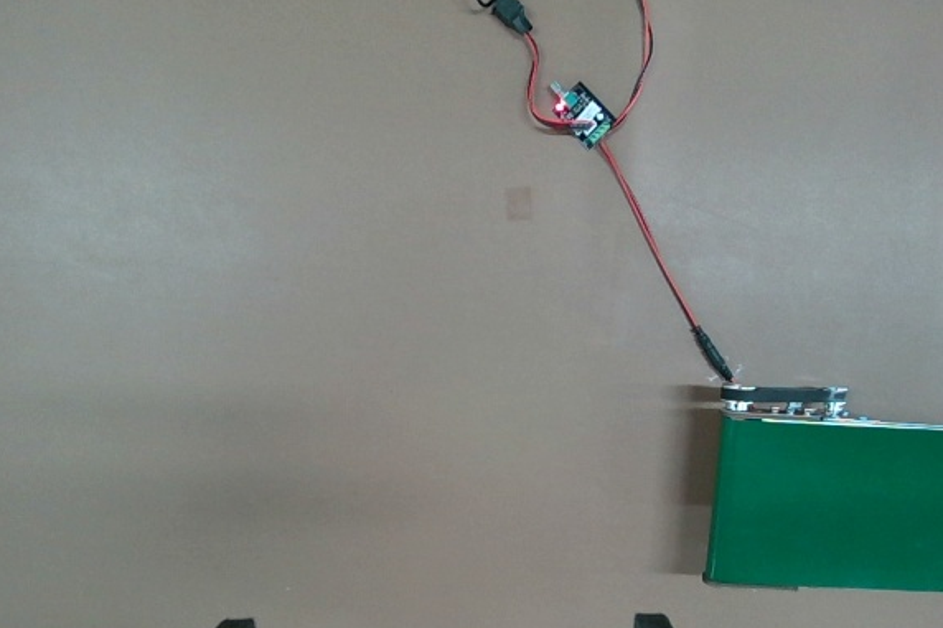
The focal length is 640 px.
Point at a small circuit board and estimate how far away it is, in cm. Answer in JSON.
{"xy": [577, 106], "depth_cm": 56.3}
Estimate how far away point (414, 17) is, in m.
0.56
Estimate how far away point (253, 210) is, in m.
0.59
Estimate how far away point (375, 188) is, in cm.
58.3
